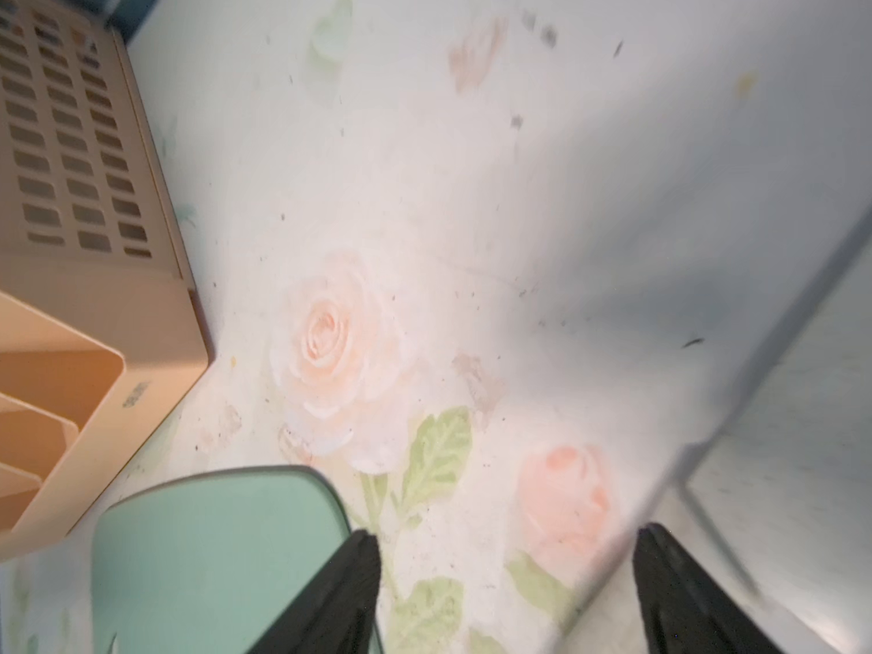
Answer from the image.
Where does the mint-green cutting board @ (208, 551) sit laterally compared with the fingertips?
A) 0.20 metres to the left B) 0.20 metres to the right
A)
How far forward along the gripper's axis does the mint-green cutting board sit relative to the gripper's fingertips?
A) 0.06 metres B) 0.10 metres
B)
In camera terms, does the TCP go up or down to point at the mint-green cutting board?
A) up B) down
B)
